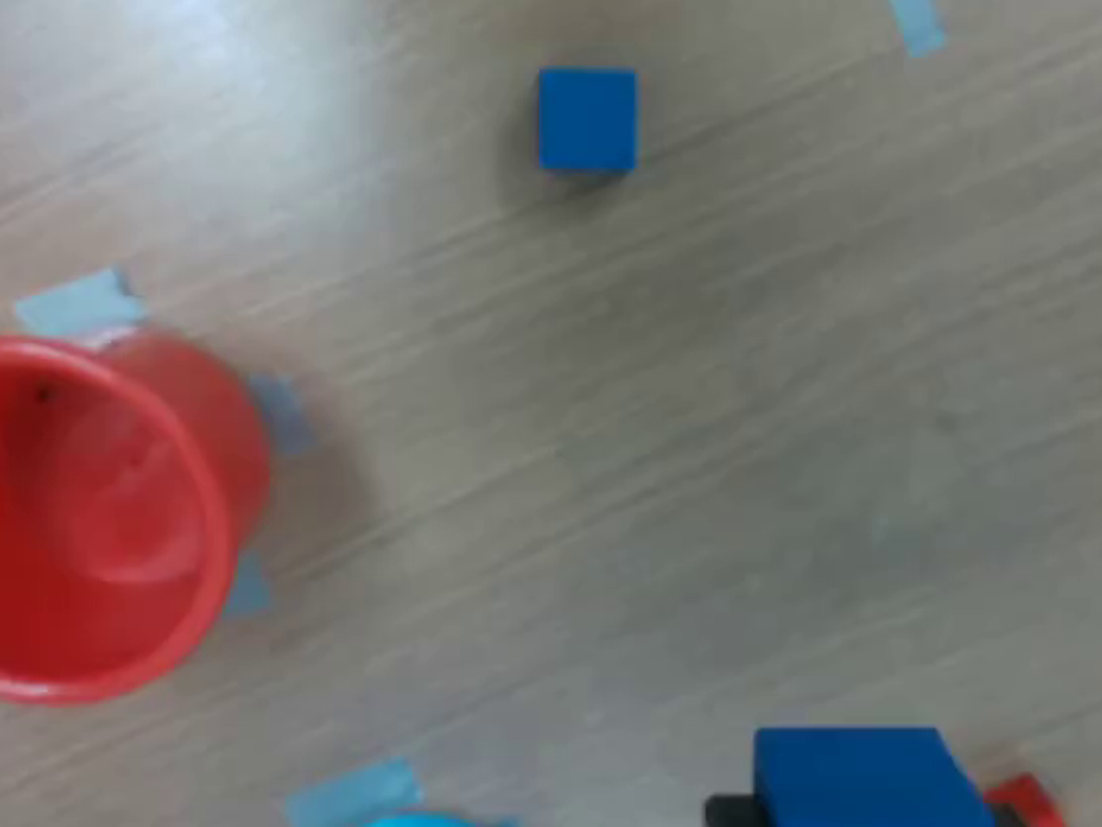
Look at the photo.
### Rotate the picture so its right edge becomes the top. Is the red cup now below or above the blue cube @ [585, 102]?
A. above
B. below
B.

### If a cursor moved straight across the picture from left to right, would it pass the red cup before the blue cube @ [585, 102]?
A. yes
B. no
A.

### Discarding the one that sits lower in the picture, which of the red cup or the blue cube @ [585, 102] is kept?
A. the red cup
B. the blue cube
B.

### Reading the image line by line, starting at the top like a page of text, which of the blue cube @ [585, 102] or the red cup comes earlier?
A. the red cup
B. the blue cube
B.

